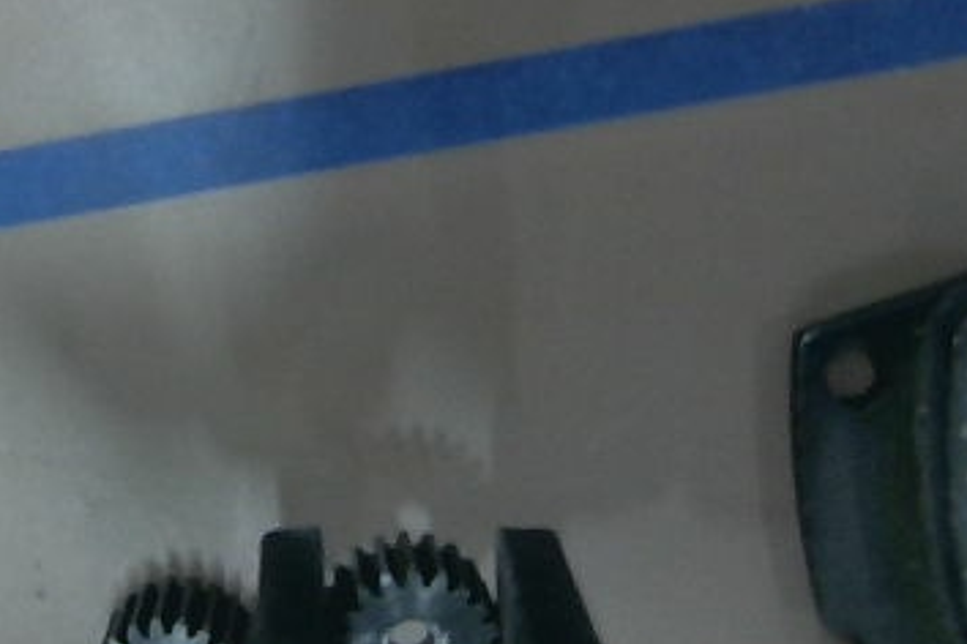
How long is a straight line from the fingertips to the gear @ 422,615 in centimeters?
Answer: about 1.2cm
